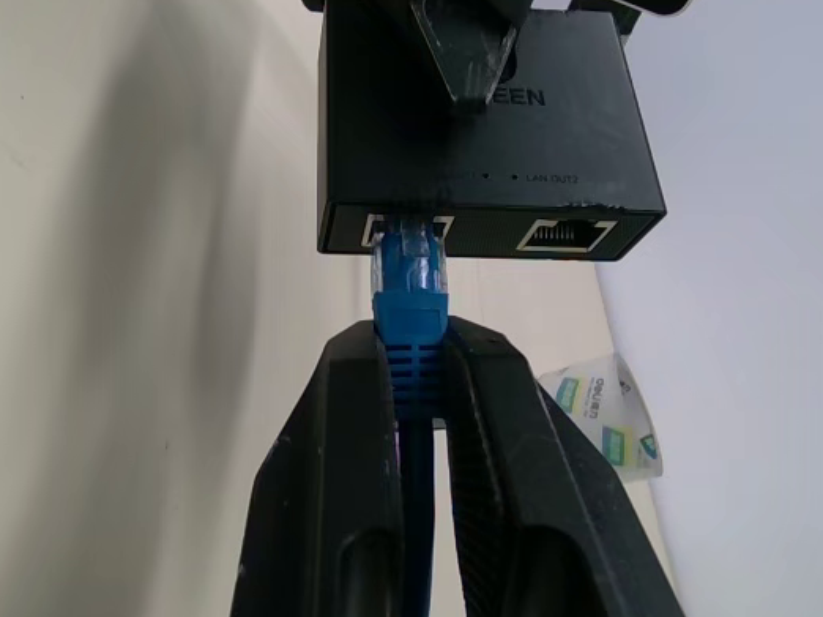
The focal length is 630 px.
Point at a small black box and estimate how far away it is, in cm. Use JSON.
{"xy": [546, 175], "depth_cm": 10.4}
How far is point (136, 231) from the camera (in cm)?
18.6
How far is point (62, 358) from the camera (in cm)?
15.0
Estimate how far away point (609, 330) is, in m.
0.708
